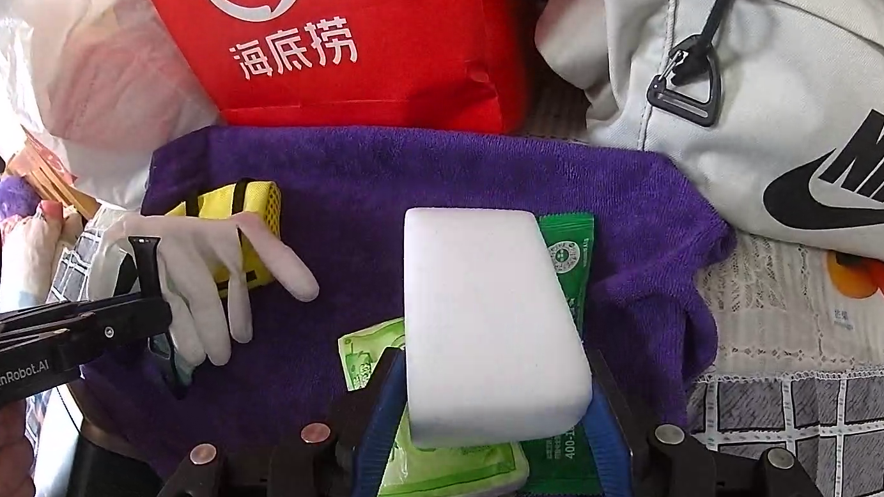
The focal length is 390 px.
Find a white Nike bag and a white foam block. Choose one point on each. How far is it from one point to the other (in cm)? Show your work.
White Nike bag: at (783, 25), depth ≈ 10.1 cm
White foam block: at (496, 359), depth ≈ 9.9 cm
Difference in the image plane ≈ 16.1 cm
Depth difference = 10.1 - 9.9 = 0.2 cm
Total distance = sqrt(difference in the image plane^2 + depth difference^2) = sqrt(16.1^2 + 0.2^2) = 16.1 cm
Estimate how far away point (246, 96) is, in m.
0.211
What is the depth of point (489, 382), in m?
0.095
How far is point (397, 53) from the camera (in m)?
0.166
